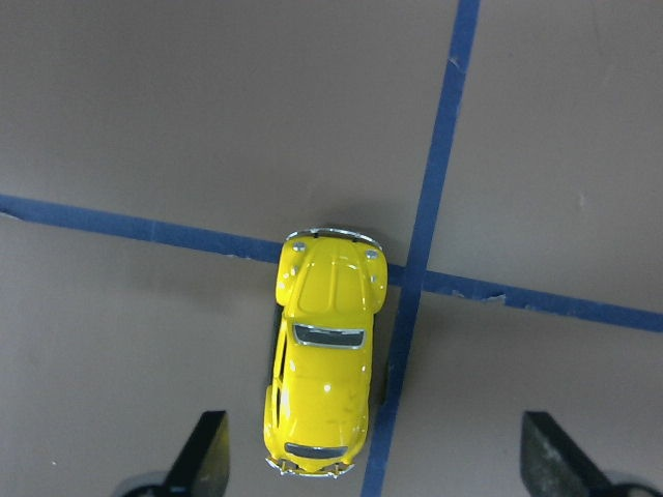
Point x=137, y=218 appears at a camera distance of 213mm.
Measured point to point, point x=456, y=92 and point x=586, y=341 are 138mm apart.
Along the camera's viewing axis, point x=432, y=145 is 220mm out.
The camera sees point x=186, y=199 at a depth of 214mm.
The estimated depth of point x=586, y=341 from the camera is 238mm.
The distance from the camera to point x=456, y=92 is 218mm.
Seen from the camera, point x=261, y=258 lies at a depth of 220mm.
